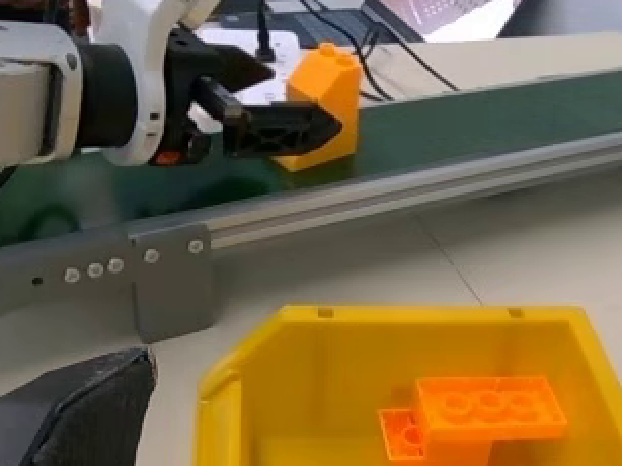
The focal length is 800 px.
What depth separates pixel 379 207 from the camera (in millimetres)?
475

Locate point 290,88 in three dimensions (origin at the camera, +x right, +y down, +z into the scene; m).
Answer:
(-0.011, -0.081, 0.460)

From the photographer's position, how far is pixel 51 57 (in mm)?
345

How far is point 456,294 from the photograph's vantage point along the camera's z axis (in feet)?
1.621

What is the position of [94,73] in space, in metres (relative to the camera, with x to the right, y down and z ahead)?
(-0.095, -0.069, 0.361)

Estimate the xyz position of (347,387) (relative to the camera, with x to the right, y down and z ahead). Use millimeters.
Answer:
(17, 71, 362)

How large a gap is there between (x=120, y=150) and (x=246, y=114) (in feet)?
0.204

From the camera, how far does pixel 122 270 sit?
1.317 feet

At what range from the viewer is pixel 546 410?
354mm

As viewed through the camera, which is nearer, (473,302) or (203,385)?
(203,385)

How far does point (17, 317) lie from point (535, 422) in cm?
28.3

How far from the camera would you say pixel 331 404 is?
36.6 centimetres

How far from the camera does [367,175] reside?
1.539ft

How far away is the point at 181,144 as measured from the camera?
400 millimetres

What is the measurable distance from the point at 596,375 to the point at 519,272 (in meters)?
0.196

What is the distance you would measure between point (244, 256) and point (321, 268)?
4.9 centimetres

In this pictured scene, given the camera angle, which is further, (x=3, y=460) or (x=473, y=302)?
(x=473, y=302)

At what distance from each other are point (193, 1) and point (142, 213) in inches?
4.40

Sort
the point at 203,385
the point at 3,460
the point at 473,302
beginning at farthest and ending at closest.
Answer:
the point at 473,302, the point at 203,385, the point at 3,460

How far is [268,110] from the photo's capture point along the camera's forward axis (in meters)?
0.402

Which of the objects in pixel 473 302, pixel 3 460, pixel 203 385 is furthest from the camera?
pixel 473 302

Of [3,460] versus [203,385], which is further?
[203,385]
